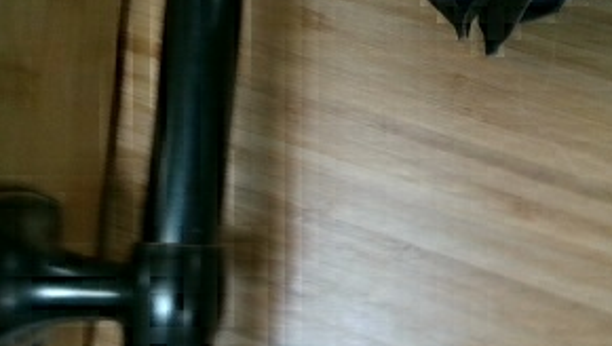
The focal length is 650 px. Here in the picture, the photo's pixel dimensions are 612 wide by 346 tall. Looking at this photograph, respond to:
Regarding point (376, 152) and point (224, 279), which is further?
point (376, 152)

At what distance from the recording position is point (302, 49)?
0.251 m

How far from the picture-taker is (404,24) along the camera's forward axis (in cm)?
24.6

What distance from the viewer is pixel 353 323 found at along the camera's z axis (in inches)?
9.53

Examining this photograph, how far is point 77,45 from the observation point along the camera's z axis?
0.732 ft

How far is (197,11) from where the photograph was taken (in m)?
0.183

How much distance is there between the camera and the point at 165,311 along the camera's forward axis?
17.6cm

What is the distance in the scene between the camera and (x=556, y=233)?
233 millimetres

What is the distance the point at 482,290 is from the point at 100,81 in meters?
0.158

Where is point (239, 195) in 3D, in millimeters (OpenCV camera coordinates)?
(-25, 8, 252)

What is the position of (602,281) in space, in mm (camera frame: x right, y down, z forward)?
(107, 39, 229)

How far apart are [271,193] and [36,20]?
0.325 feet

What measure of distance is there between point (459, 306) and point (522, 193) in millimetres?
48

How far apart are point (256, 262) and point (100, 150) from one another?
7.1 centimetres

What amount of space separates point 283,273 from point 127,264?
79 millimetres

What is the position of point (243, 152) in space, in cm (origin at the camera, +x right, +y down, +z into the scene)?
(-2.4, -0.8, 25.3)

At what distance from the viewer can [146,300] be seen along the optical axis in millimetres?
177

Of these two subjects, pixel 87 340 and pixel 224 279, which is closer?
pixel 224 279

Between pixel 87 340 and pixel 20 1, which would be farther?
pixel 87 340

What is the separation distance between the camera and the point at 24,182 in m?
0.200
